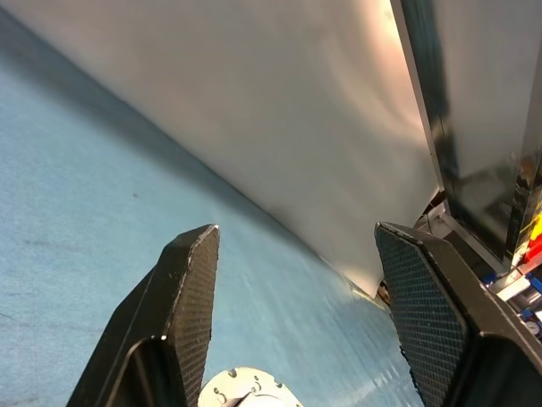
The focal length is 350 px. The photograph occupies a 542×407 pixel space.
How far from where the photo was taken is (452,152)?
876mm

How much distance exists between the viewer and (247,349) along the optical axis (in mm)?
309

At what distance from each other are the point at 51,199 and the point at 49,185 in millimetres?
13

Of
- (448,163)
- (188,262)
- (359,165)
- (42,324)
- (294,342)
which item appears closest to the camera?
(188,262)

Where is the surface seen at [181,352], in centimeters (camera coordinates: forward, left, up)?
(6.7, 1.7, -2.9)

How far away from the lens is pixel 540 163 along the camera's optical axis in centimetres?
61.2

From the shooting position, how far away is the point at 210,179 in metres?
0.579

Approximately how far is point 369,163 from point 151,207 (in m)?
0.642

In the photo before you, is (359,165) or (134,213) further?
(359,165)

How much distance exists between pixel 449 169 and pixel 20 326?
102.3cm

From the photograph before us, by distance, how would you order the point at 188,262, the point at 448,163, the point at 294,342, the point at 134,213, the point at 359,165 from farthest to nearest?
the point at 448,163 → the point at 359,165 → the point at 294,342 → the point at 134,213 → the point at 188,262

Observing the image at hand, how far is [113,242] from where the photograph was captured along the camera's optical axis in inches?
10.11

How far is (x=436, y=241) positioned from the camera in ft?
0.266

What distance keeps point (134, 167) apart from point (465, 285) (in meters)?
0.363

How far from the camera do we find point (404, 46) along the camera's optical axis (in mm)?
692

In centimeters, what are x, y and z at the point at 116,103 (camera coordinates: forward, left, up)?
(46.1, 20.4, 13.2)

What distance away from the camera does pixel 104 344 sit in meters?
0.062

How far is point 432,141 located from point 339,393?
723 millimetres

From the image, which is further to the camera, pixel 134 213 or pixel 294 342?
pixel 294 342

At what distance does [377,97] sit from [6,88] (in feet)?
2.220

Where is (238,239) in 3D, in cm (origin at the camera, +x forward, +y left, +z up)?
(48.8, 4.5, -5.0)

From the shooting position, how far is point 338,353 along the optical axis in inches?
19.94

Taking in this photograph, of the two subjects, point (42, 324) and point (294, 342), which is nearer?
point (42, 324)
